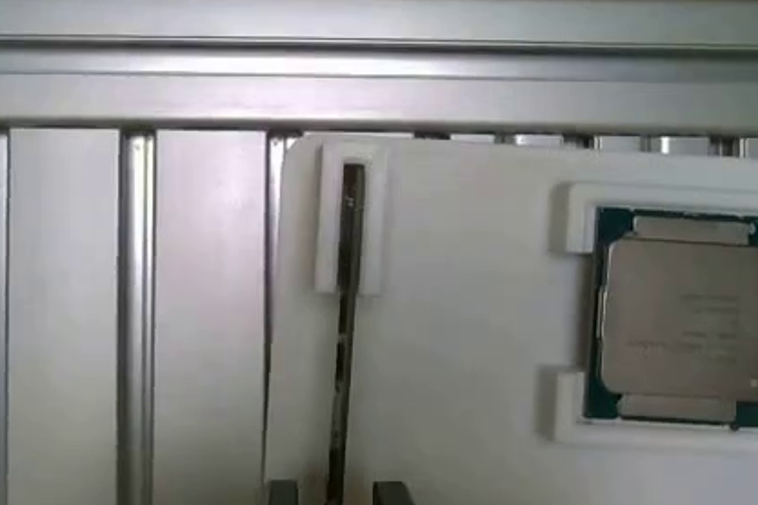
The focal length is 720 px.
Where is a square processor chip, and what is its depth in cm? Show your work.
Position in the image: (688, 280)
Endpoints: (676, 422), (690, 213)
Size in the image = sqrt((690 - 676)^2 + (422 - 213)^2) = 209 px
True size: about 5.1 cm
Depth = focal length * true size / size in the image = 720 * 5.1 / 209 = 17.6 cm
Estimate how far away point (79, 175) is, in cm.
19.1
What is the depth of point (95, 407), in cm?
19.0
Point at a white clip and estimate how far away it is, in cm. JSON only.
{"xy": [340, 153], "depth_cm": 16.3}
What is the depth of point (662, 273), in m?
0.172
